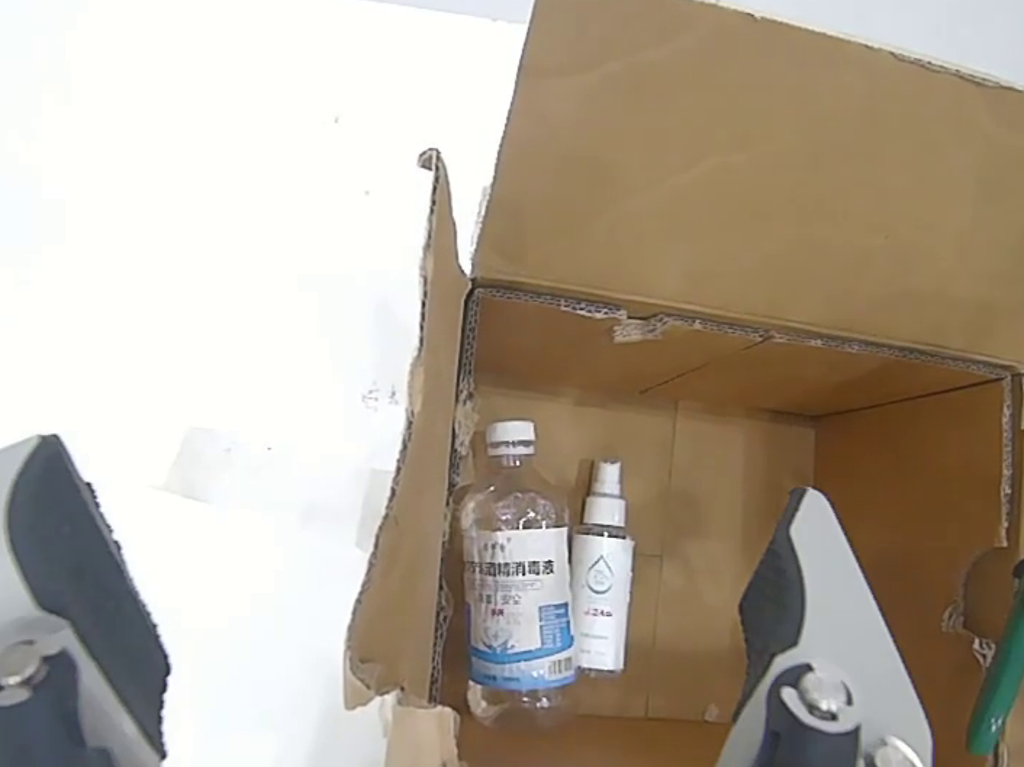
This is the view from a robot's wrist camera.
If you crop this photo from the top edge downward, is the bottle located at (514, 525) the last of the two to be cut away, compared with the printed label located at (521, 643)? no
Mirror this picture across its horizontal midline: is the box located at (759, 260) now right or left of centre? right
